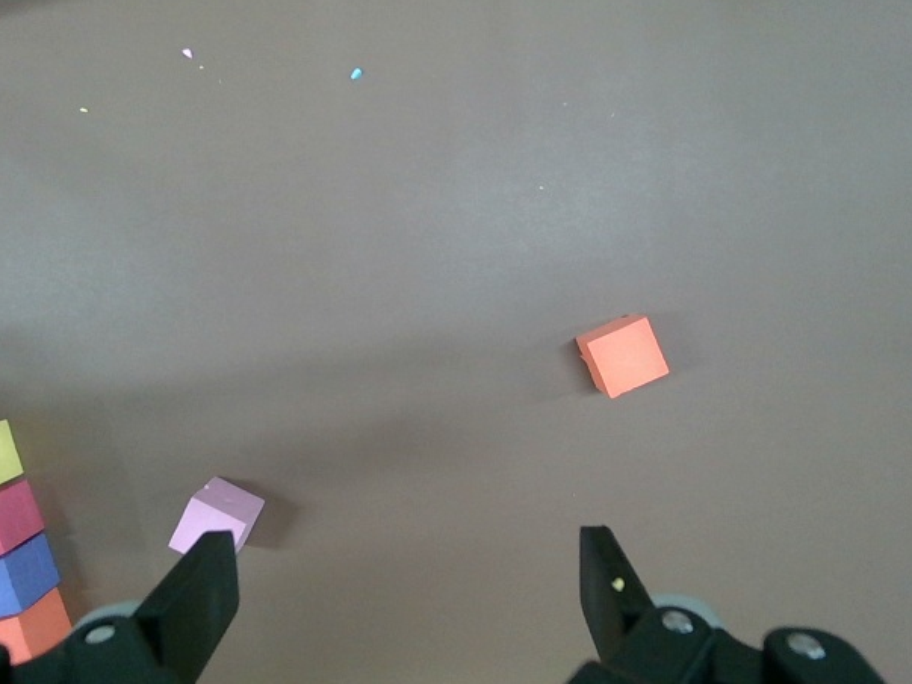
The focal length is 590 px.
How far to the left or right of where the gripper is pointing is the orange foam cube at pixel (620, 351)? 17.8 cm right
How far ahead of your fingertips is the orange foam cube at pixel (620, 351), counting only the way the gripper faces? roughly 39.0 cm
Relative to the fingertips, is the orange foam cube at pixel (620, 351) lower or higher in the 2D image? higher
